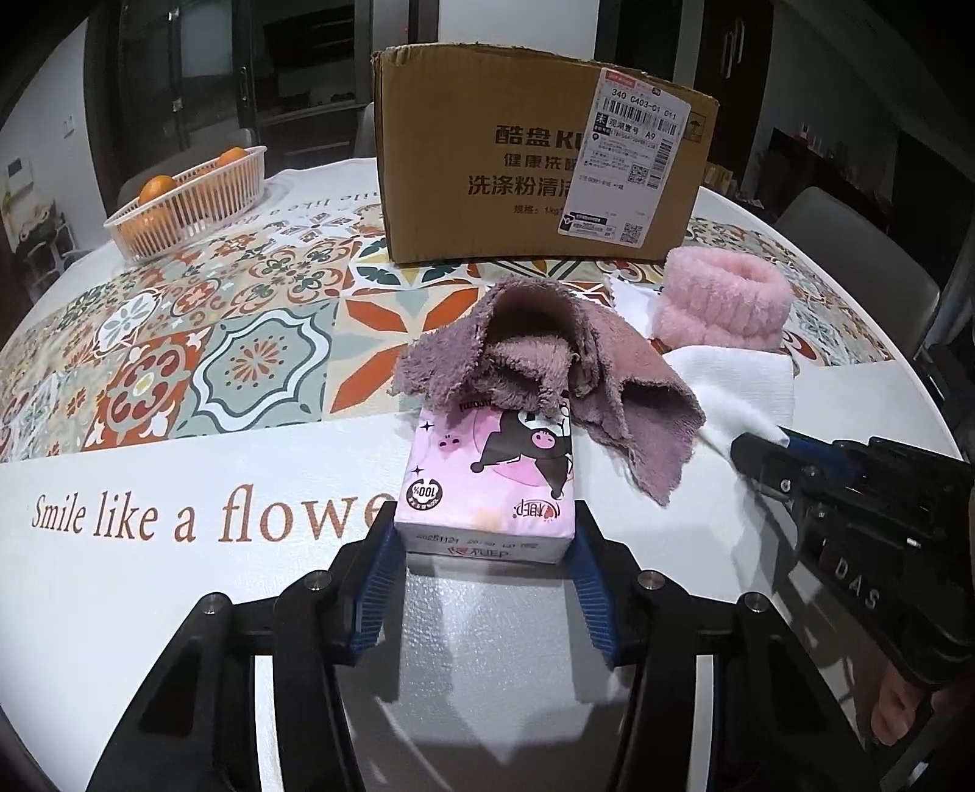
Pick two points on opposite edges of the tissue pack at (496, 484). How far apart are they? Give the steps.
Physical size ≈ 4.9 cm
Edge pixels: (402, 483), (573, 485)
Size in the image = sqrt((573 - 402)^2 + (485 - 483)^2) = 171 px
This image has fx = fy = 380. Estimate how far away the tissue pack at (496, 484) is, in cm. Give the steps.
Distance from the camera = focal length * physical size / size in the image = 380 * 4.9 / 171 = 10.9 cm
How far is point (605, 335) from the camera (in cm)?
15.5
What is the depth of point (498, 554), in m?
0.107
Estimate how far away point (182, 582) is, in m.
0.100
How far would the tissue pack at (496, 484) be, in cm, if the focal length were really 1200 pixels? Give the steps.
Distance from the camera = focal length * physical size / size in the image = 1200 * 4.9 / 171 = 34.4 cm
